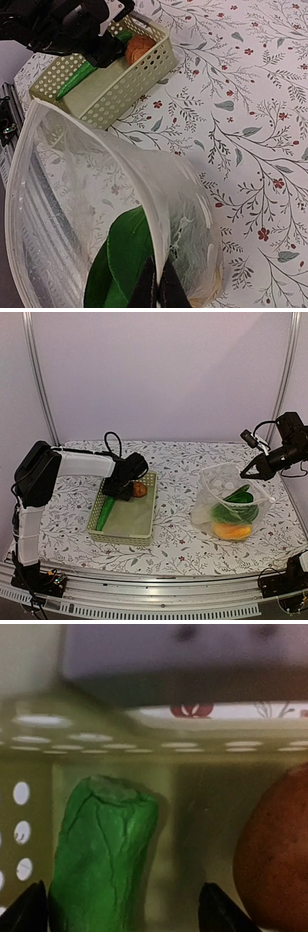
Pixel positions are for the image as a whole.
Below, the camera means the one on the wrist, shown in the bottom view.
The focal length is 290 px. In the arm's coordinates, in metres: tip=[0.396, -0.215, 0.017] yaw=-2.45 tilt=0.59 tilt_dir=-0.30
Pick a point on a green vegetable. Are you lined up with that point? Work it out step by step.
Green vegetable: pixel (101, 866)
Spot straight below the gripper: (123, 898)
Error right in the image ≈ 0.000 m
Error up in the image ≈ 0.019 m
Image right, in the arm's axes = (cos(yaw), sin(yaw)) = (cos(-2.45), sin(-2.45)) = (-0.770, -0.638)
Image up, in the arm's axes = (-sin(yaw), cos(yaw)) = (0.638, -0.770)
Move = error right · image right + error up · image up = 0.000 · (-0.770, -0.638) + 0.019 · (0.638, -0.770) = (0.012, -0.015) m
New position = tip + move = (0.396, -0.215) + (0.012, -0.015) = (0.408, -0.230) m
Distance to move = √(0.012² + (-0.015)²) = 0.019 m
Lined up (within 0.02 m)? 0.019 < 0.02, so yes
